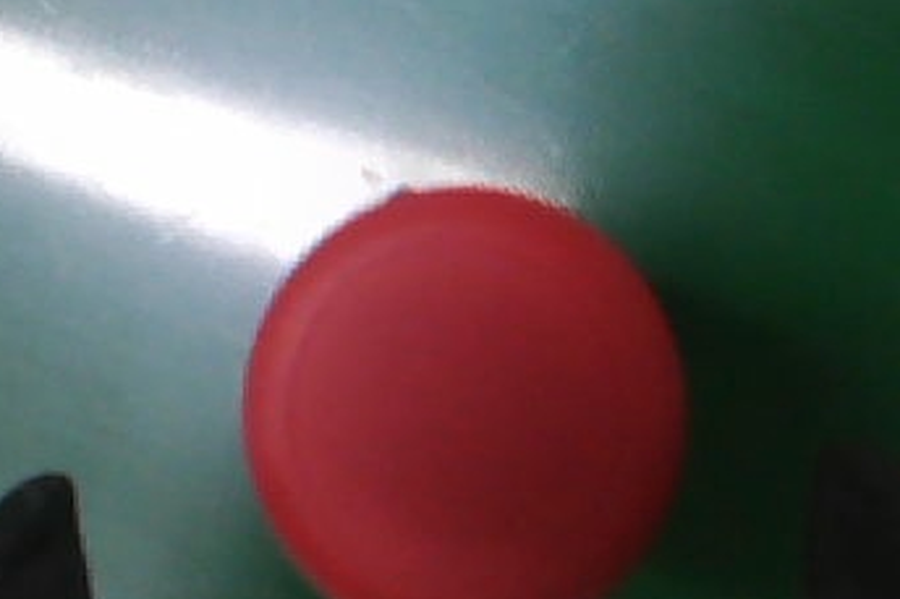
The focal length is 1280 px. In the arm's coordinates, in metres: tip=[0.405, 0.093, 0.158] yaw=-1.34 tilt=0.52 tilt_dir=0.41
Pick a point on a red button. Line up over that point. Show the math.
Red button: pixel (469, 396)
Spot straight below the gripper: (460, 559)
Gap right in the picture ≈ 0.001 m
Gap up in the picture ≈ 0.014 m
Picture right, in the arm's axes = (cos(yaw), sin(yaw)) = (cos(-1.34), sin(-1.34)) = (0.229, -0.973)
Picture up, in the arm's axes = (-sin(yaw), cos(yaw)) = (0.973, 0.229)
Move = gap right × picture right + gap up × picture up = 0.001 × (0.229, -0.973) + 0.014 × (0.973, 0.229) = (0.014, 0.002) m
Target = tip + move = (0.405, 0.093) + (0.014, 0.002) = (0.419, 0.095) m
Length of the move = √(0.014² + 0.002²) = 0.014 m
Lined up before the move (within 0.02 m)? 0.014 < 0.02, so yes
